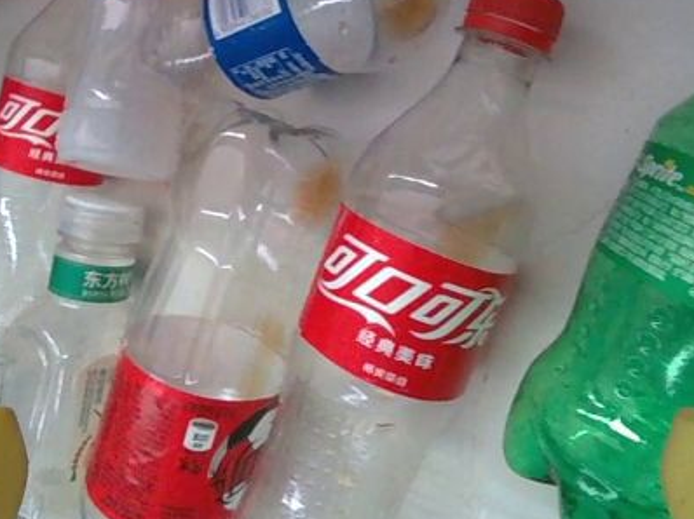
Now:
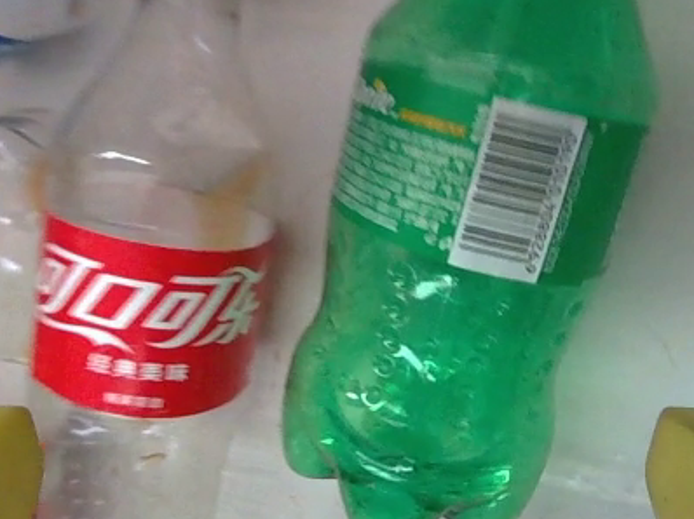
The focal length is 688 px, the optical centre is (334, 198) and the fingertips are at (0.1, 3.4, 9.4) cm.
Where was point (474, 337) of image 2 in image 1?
out of view
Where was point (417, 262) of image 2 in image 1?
[677, 308]
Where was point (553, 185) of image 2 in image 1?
out of view
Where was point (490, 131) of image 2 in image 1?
out of view
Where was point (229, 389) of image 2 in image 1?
[456, 388]
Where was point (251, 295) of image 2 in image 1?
[492, 314]
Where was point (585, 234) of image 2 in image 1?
out of view
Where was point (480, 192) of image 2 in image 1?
out of view
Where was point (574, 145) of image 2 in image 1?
out of view
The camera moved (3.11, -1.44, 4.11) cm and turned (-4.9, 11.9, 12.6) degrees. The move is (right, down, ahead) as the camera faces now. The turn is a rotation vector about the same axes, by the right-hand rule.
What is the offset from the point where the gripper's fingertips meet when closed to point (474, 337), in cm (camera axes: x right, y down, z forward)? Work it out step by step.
In image 1: out of view, so can't triangulate
Estimated depth ≈ 12.9 cm
Right of the camera = (x − centre x) × depth / focal length = (474 − 334) × 12.9 / 688 = 2.6 cm
Down from the camera = (y − centre y) × depth / focal length = (337 − 198) × 12.9 / 688 = 2.6 cm
From the fingertips = (right, down, depth) − fingertips = (2.6, 2.6, 12.9) − (0.1, 3.4, 9.4) = (2.5, -0.8, 3.5) cm
Between the fingers? no
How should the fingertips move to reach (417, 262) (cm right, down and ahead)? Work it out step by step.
In image 1: (677, 308)
Lens distortion: small
With the camera's turn undone = (677, 308) rotated by (4.9, -11.9, -12.6) degrees = (521, 186)
Disparity in x = 521 − 417 = 104 px
Pixels from centre = 521 − 334 = 187 px
Depth = (focal length × move right − pixels from centre × move ahead) / disparity = (688 × 3.11 − 187 × 4.11) / 104 = (2139.68 − 768.57) / 104 = 1371.11 / 104 = 13.2 cm
Right of the camera = (x − centre x) × depth / focal length = (417 − 334) × 13.2 / 688 = 1.6 cm
Down from the camera = (y − centre y) × depth / focal length = (262 − 198) × 13.2 / 688 = 1.2 cm
From the fingertips = (right, down, depth) − fingertips = (1.6, 1.2, 13.2) − (0.1, 3.4, 9.4) = (1.5, -2.2, 3.8) cm
Between the fingers? no
